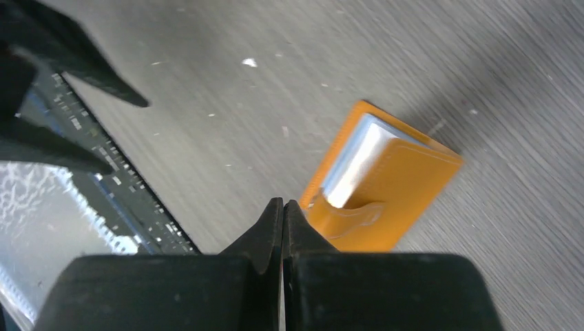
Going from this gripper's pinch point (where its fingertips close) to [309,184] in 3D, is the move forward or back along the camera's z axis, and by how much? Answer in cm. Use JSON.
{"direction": "forward", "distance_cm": 10.8}

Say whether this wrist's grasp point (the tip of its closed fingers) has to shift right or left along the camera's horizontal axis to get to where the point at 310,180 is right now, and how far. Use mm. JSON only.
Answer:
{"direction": "right", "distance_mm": 22}

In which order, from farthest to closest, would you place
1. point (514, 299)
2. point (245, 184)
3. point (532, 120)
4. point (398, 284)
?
point (245, 184)
point (514, 299)
point (532, 120)
point (398, 284)

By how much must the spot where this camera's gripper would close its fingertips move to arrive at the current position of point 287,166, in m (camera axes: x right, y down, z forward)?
(0.002, -0.020, 0.112)

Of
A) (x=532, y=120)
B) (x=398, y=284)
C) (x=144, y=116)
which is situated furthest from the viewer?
(x=144, y=116)

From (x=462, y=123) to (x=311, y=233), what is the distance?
6.21 inches

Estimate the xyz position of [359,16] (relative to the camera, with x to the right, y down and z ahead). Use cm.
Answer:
(5.0, -10.6, 20.6)

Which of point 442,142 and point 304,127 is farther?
point 304,127

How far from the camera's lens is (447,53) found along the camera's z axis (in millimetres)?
191

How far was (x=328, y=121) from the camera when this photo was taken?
0.773ft

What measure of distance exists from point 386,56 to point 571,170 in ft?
0.442

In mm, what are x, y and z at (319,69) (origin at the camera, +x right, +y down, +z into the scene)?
(24, -76, 228)

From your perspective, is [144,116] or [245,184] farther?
[144,116]

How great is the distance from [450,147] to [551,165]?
58mm

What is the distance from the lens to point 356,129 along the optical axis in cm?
22.3

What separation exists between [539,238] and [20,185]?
639mm

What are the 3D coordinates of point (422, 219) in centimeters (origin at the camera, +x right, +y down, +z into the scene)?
(10.2, 3.8, 22.6)

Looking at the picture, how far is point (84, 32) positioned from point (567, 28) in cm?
30.2

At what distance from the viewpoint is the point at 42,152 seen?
0.589 feet

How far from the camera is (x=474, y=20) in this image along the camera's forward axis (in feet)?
0.592

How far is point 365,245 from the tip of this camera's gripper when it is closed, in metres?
0.105

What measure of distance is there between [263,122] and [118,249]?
287 mm

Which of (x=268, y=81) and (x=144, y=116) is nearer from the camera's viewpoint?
(x=268, y=81)

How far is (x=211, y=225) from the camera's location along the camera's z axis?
1.046ft

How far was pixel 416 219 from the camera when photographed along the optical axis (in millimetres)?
226

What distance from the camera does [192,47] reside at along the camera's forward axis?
10.56 inches

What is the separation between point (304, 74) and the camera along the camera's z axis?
233 mm
